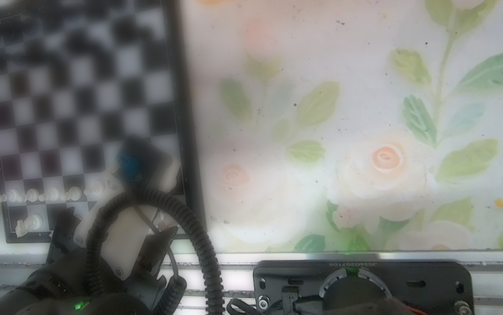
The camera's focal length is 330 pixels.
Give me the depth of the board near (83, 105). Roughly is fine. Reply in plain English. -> Approximately 0.36 m.
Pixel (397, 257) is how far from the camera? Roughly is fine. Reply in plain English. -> Pixel (397, 257) sits about 0.22 m away.
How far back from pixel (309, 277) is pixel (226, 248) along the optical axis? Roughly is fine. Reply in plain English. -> Roughly 0.13 m farther from the camera.
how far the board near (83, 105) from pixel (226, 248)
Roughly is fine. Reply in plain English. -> It comes to 0.23 m.
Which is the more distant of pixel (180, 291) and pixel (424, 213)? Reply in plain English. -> Pixel (424, 213) is the more distant one.
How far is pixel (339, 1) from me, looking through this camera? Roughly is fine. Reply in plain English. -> Its depth is about 0.31 m.
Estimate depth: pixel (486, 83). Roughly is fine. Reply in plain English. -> I'd say 0.30 m.
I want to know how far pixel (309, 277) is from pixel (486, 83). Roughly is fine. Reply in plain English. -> The distance is about 0.22 m.
